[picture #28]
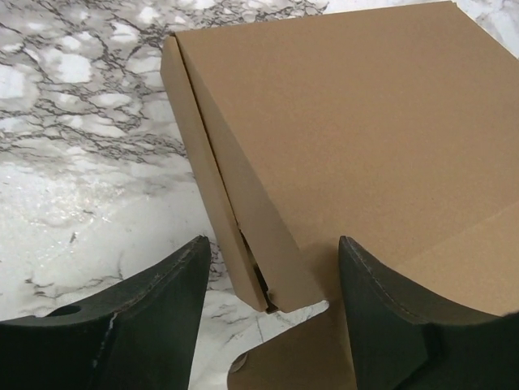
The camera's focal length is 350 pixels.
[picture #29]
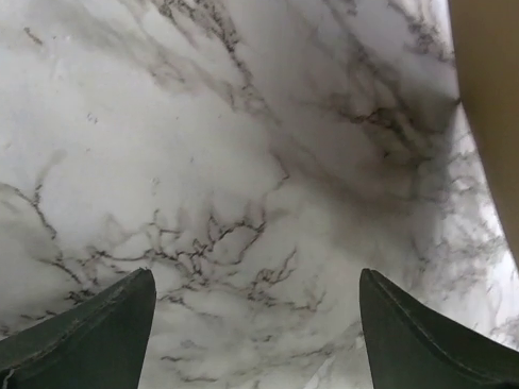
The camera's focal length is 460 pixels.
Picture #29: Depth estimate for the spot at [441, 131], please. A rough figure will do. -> 0.32 m
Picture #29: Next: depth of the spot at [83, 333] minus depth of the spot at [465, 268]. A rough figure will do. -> -0.25 m
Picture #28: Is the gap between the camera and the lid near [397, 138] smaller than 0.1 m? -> Nope
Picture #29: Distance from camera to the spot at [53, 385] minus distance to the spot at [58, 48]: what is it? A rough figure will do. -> -0.07 m
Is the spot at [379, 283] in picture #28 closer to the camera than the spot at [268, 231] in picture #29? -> Yep
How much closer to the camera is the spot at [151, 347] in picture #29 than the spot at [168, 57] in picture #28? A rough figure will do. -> 0.06 m
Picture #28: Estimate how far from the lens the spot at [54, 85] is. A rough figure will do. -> 0.25 m
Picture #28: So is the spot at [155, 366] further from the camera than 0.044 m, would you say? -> Yep
